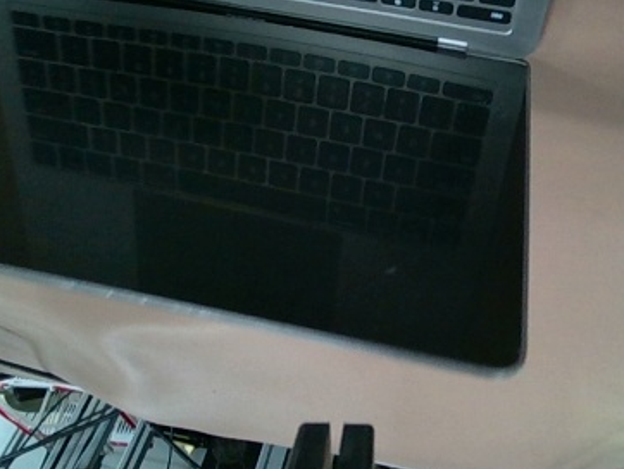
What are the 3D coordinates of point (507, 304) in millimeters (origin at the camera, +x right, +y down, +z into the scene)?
(59, 21, 196)

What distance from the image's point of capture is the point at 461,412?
61.5 cm

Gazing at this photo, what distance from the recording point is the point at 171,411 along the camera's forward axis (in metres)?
0.743

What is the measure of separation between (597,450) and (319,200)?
50.8 centimetres

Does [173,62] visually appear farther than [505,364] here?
Yes

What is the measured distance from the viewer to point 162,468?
4.581 feet

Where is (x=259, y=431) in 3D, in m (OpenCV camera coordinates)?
(-0.056, 0.215, 0.740)

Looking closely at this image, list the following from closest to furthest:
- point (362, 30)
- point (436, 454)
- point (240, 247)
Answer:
1. point (240, 247)
2. point (362, 30)
3. point (436, 454)

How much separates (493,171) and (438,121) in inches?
1.57

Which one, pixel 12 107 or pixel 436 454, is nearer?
pixel 12 107

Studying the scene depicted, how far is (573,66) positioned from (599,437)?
0.400 meters

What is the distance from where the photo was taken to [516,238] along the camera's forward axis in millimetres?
221

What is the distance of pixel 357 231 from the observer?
222mm

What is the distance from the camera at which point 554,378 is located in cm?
53.9

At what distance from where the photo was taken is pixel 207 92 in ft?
0.959

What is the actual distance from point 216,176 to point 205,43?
0.112m

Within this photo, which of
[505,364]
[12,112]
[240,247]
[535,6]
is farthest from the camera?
[535,6]

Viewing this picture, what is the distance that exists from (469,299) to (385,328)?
0.029 m

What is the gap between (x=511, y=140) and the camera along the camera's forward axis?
0.891 feet

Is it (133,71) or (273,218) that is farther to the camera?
(133,71)

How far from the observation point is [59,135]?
26.1 centimetres

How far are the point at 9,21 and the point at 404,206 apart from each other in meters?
0.224

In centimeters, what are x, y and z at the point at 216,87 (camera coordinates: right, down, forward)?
(-4.1, -6.5, 29.7)
